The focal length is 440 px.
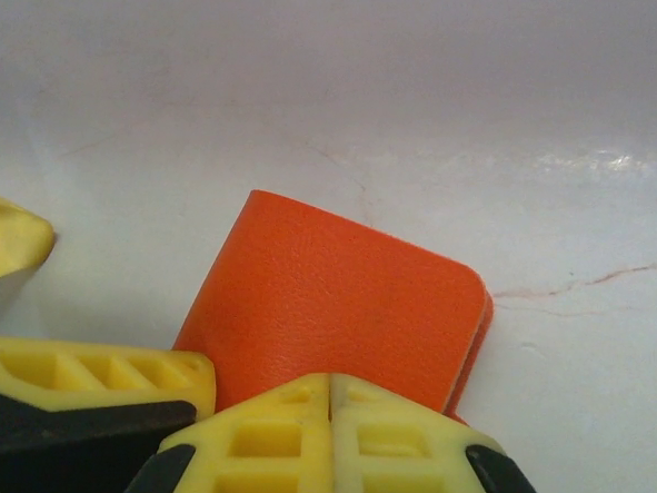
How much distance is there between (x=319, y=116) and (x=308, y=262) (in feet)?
0.164

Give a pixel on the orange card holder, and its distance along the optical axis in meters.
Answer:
[326, 298], 0.099 meters

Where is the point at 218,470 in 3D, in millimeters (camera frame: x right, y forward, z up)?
(-15, 59, -30)

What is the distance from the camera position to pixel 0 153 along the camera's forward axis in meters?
0.178

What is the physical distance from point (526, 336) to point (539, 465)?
0.083 ft

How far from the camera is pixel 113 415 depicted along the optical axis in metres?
0.061

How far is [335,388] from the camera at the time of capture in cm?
8.4

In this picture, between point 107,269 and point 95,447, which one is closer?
point 95,447

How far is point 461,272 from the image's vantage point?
93mm

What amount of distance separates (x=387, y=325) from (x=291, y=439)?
32mm

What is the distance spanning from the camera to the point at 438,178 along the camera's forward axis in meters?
0.111

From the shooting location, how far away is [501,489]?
0.182ft

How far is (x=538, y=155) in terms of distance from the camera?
105 mm

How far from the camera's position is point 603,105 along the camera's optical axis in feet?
0.338

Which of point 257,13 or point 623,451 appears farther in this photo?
point 257,13

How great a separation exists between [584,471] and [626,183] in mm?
61

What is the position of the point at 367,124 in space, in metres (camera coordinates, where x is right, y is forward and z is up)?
(0.011, 0.123, 0.035)

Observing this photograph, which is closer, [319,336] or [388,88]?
[319,336]
